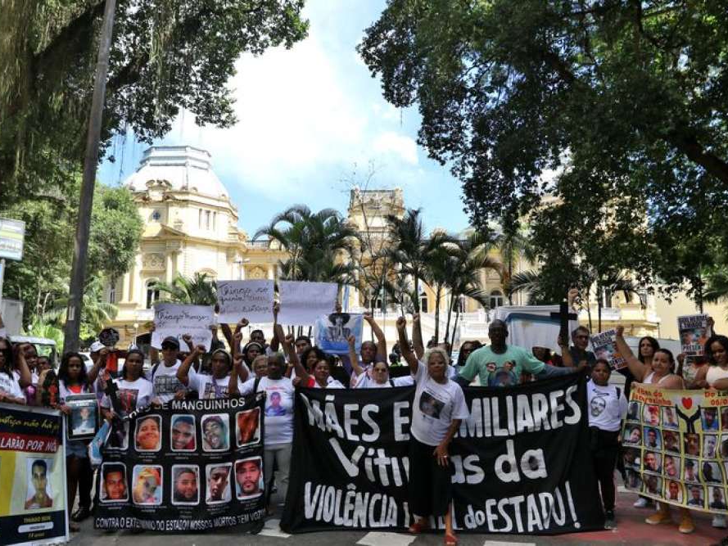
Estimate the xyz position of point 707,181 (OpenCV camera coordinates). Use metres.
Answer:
(6.31, -1.68, 11.87)

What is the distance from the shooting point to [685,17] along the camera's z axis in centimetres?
1106

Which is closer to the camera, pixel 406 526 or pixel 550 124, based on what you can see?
pixel 406 526

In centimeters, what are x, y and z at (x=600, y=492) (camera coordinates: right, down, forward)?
(253, 235, 691)

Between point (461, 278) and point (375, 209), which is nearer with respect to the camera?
point (461, 278)

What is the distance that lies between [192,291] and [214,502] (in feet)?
122

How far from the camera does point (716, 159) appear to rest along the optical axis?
1105 cm

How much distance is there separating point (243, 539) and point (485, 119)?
952 centimetres

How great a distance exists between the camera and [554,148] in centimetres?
1157

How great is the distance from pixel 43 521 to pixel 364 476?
9.42ft

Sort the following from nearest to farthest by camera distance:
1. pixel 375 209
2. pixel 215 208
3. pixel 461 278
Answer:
pixel 461 278
pixel 375 209
pixel 215 208

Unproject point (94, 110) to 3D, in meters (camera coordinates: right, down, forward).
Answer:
(-4.48, -2.71, 10.67)

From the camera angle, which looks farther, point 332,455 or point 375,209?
point 375,209

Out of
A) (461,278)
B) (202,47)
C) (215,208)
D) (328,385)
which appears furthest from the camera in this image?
(215,208)

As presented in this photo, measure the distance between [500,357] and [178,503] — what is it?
11.4 ft

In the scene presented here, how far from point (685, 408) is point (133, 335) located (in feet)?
195

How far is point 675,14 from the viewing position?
1221 centimetres

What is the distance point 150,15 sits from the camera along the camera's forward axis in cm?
1331

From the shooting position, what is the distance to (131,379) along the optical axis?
272 inches

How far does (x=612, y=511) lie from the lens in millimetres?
6478

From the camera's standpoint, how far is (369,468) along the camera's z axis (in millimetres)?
6219

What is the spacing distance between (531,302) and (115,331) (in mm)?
22795

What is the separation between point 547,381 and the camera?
243 inches
